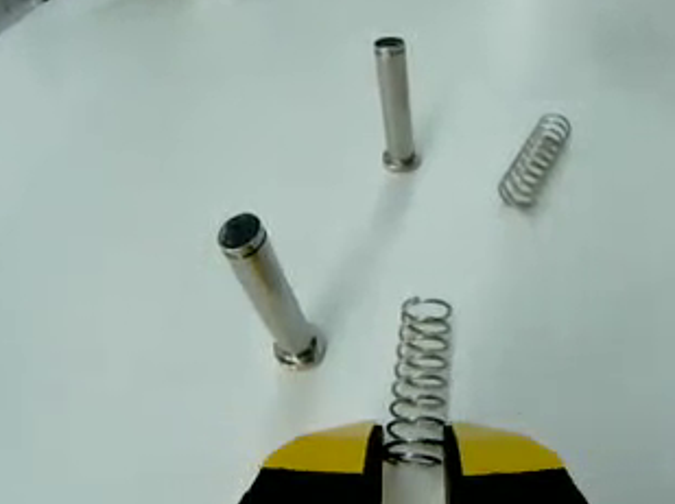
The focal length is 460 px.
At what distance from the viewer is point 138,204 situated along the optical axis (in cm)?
21.5

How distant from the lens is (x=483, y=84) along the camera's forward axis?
23.2cm

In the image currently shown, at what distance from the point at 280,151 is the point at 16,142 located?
0.835 ft

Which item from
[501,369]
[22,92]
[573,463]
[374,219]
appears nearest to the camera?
[573,463]

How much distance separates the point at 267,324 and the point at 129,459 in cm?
7.0

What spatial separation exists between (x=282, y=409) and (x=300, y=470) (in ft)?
0.17

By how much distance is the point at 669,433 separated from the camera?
0.10m

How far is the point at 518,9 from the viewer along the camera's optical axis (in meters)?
0.29

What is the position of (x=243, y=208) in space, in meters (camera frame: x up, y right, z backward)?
(0.019, -0.041, -0.198)

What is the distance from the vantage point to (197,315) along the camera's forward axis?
165mm

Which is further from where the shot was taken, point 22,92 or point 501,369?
point 22,92

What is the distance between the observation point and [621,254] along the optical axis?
0.15 metres

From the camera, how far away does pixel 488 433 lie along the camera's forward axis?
0.10 meters

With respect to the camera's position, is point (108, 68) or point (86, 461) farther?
point (108, 68)

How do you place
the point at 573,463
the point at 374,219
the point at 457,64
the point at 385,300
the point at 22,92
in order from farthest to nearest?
the point at 22,92 → the point at 457,64 → the point at 374,219 → the point at 385,300 → the point at 573,463

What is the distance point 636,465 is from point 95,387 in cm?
18.1

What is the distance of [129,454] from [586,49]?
0.32 m

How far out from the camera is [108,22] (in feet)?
1.54

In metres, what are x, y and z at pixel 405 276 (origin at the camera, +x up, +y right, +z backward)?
(-0.008, 0.023, -0.160)

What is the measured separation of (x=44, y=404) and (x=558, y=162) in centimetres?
23.7

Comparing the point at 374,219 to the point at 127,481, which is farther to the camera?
the point at 374,219

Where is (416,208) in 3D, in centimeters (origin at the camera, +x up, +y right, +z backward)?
(1.7, 3.1, -17.9)

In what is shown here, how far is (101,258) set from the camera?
0.20 meters
